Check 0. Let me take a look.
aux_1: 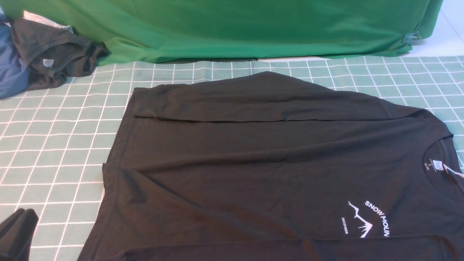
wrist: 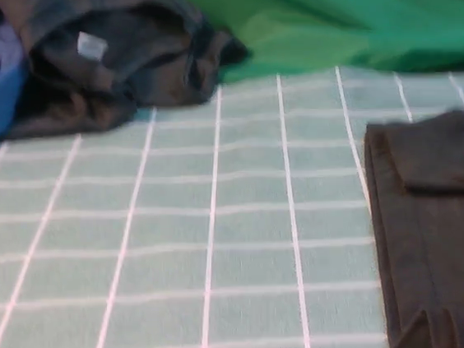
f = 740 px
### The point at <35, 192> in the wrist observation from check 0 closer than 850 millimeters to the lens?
yes

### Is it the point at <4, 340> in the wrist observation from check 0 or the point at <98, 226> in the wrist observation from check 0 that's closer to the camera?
the point at <4, 340> in the wrist observation from check 0

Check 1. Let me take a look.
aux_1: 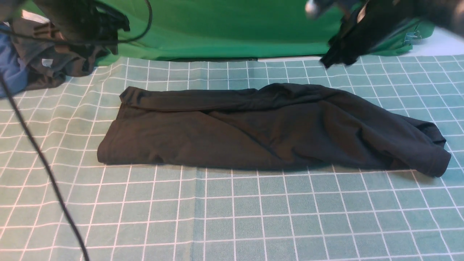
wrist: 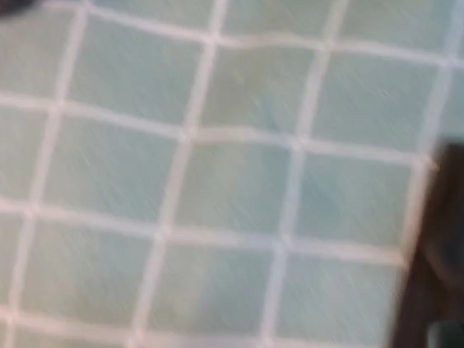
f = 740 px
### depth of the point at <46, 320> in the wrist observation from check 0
about 375 millimeters

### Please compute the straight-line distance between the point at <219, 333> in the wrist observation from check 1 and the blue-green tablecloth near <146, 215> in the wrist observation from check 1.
about 49 millimeters

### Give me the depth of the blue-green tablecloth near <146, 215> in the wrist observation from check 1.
about 271 millimeters

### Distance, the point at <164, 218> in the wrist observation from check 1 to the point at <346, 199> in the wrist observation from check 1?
about 65 millimeters

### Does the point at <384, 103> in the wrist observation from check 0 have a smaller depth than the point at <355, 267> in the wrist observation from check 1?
no

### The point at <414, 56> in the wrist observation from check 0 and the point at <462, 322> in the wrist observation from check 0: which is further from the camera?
the point at <414, 56> in the wrist observation from check 0

